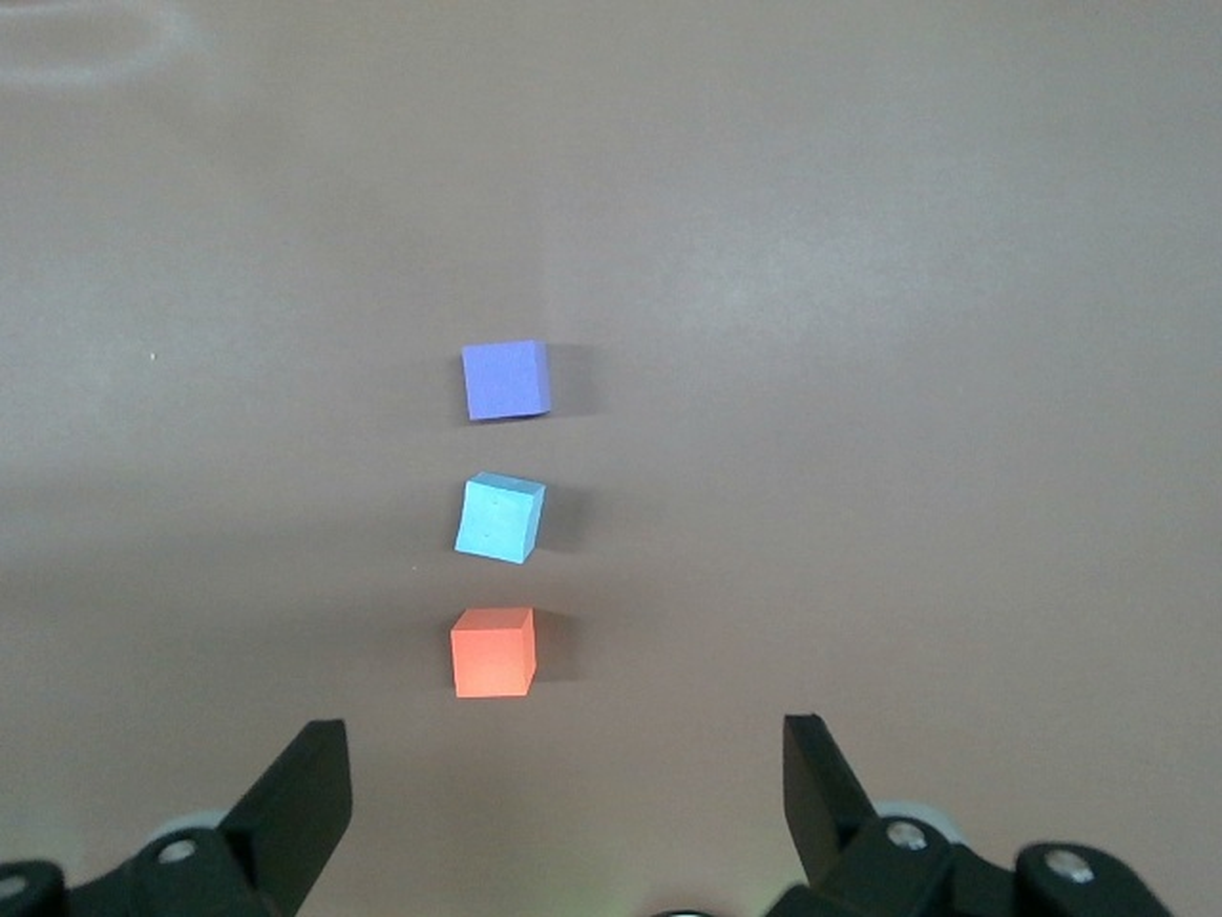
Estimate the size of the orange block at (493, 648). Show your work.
True size ≈ 7.7 cm
Opposite edges: (493, 608), (493, 696)
Apparent size = 696 − 608 = 88 px
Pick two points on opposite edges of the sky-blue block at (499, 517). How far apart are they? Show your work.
True size ≈ 6.4 cm
Opposite edges: (463, 510), (538, 525)
Apparent size = √((538 − 463)² + (525 − 510)²) = 76 px
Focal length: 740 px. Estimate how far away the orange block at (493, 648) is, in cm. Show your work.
Depth = focal length × true size / apparent size = 740 × 7.7 / 88 = 64.8 cm
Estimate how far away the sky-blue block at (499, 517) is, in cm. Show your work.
Depth = focal length × true size / apparent size = 740 × 6.4 / 76 = 62.3 cm
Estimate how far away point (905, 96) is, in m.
0.609
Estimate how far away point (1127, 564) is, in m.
0.646
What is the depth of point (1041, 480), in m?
0.642
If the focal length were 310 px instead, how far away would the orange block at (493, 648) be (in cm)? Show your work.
Depth = focal length × true size / apparent size = 310 × 7.7 / 88 = 27.1 cm
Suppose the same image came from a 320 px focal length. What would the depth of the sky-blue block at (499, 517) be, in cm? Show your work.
Depth = focal length × true size / apparent size = 320 × 6.4 / 76 = 26.9 cm
